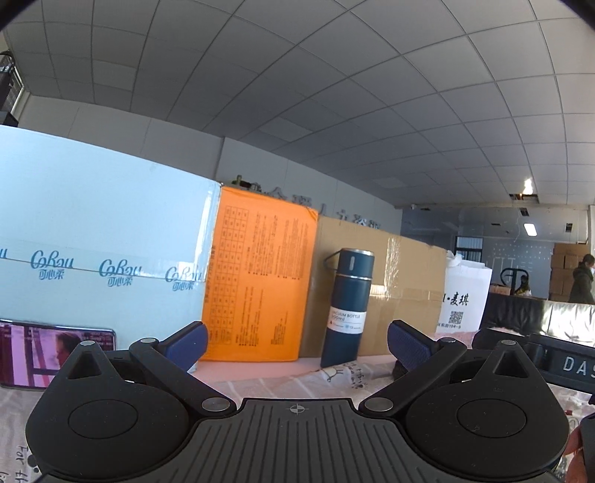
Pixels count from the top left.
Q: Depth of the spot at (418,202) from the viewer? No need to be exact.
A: 5.6 metres
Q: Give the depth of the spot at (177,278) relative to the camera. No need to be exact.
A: 0.3 metres
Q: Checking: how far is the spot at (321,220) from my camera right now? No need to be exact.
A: 0.5 metres
